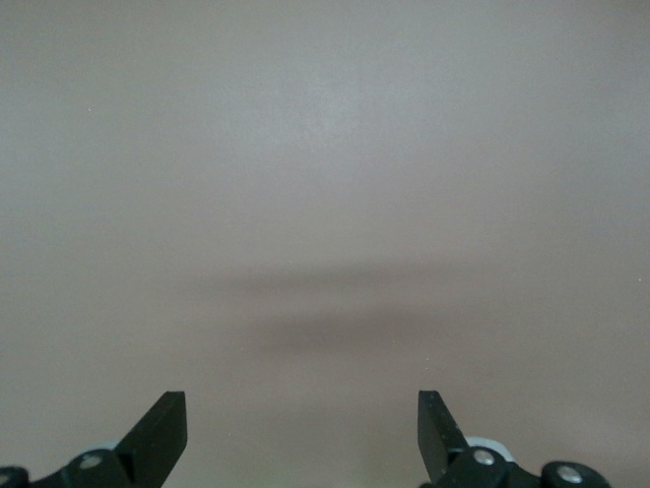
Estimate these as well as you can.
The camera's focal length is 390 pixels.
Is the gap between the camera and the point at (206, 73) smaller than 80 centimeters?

yes

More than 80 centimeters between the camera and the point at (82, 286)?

no

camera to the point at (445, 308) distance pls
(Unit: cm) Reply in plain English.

That's 59.9 centimeters.

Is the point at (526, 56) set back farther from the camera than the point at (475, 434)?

no

